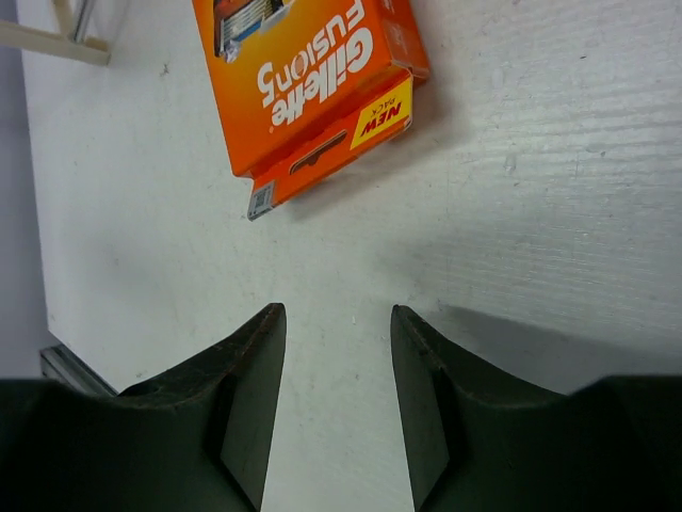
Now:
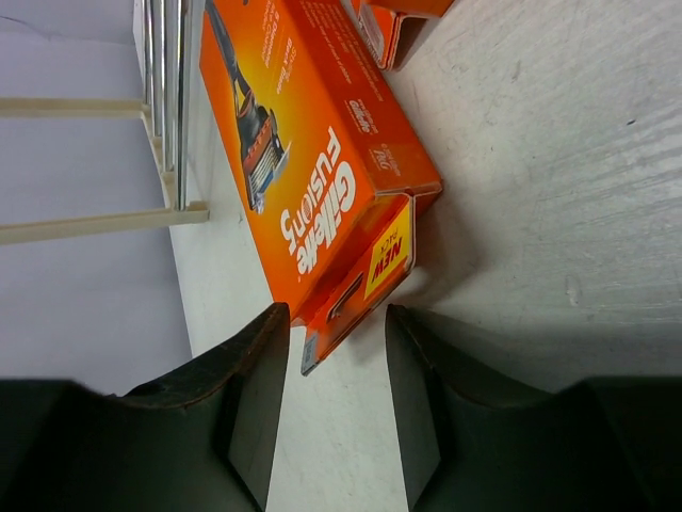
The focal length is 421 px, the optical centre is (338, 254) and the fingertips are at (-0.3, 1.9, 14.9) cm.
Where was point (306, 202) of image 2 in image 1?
[300, 58]
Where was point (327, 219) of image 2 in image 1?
[327, 76]
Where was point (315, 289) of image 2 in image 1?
[289, 141]
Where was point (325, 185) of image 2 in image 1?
[333, 45]
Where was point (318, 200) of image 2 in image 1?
[318, 58]
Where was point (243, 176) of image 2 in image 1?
[213, 19]
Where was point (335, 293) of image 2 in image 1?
[303, 148]
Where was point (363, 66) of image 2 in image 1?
out of view
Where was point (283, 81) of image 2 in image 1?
out of view
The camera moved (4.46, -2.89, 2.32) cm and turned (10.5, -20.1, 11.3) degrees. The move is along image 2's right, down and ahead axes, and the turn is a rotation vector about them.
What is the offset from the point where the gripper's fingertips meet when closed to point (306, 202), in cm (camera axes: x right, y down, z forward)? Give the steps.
Same point in image 1: (300, 58)
Lens distortion: small
Corrected for the turn = (300, 58) rotated by (-10.5, 20.1, -11.3) degrees = (418, 140)
Parallax in x = 418 − 306 = 112 px
Pixels from centre = 418 − 338 = 80 px
Depth = (focal length × move right − pixels from centre × move ahead) ÷ parallax = (421 × 4.46 − 80 × 2.32) ÷ 112 = (1877.66 − 185.6) ÷ 112 = 1692.06 ÷ 112 = 15.1 cm
Right of the camera = (x − centre x) × depth ÷ focal length = (306 − 338) × 15.1 ÷ 421 = -1.1 cm
Down from the camera = (y − centre y) × depth ÷ focal length = (202 − 254) × 15.1 ÷ 421 = -1.9 cm
Offset = (right, down, depth) − fingertips = (-1.1, -1.9, 15.1) − (-0.3, 1.9, 14.9) = (-0.8, -3.8, 0.2) cm
Between the fingers? no
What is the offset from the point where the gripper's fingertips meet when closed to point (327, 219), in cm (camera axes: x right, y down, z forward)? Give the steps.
Same point in image 1: (327, 76)
Lens distortion: small
Corrected for the turn = (327, 76) rotated by (-10.5, 20.1, -11.3) degrees = (448, 147)
Parallax in x = 448 − 327 = 121 px
Pixels from centre = 448 − 338 = 110 px
Depth = (focal length × move right − pixels from centre × move ahead) ÷ parallax = (421 × 4.46 − 110 × 2.32) ÷ 121 = (1877.66 − 255.2) ÷ 121 = 1622.46 ÷ 121 = 13.4 cm
Right of the camera = (x − centre x) × depth ÷ focal length = (327 − 338) × 13.4 ÷ 421 = -0.4 cm
Down from the camera = (y − centre y) × depth ÷ focal length = (219 − 254) × 13.4 ÷ 421 = -1.1 cm
Offset = (right, down, depth) − fingertips = (-0.4, -1.1, 13.4) − (-0.3, 1.9, 14.9) = (-0.1, -3.0, -1.5) cm
Between the fingers? no
